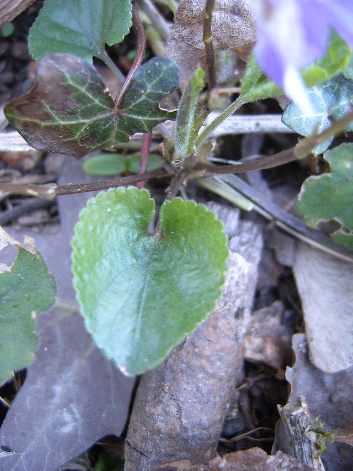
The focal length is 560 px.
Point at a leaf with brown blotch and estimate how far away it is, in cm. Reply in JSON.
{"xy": [89, 106], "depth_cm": 12.4}
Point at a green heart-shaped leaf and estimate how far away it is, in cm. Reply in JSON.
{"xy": [145, 274], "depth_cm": 12.2}
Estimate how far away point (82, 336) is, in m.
0.14
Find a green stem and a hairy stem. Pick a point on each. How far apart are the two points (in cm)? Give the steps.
Green stem: pixel (219, 120), depth ≈ 13.0 cm
Hairy stem: pixel (109, 183), depth ≈ 13.4 cm
Difference across the image ≈ 2.9 cm
Depth difference = 13.4 - 13.0 = 0.4 cm
Total distance = √(difference across the image² + depth difference²) = √(2.9² + 0.4²) = 2.9 cm
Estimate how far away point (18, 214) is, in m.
0.16
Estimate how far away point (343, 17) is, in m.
0.10
